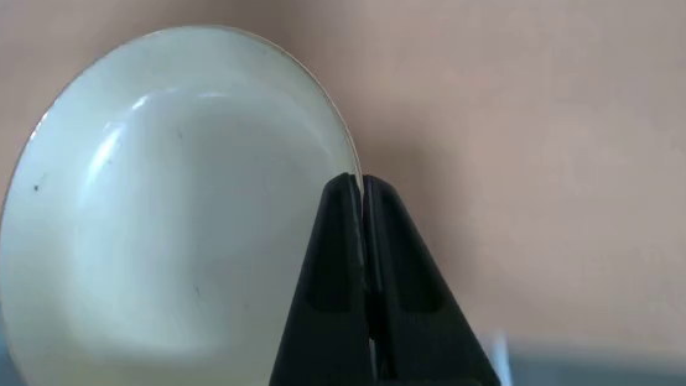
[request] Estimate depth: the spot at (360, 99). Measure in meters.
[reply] 0.181 m
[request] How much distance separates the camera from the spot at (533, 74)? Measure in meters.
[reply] 0.174 m
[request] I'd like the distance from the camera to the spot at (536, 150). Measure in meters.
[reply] 0.165 m
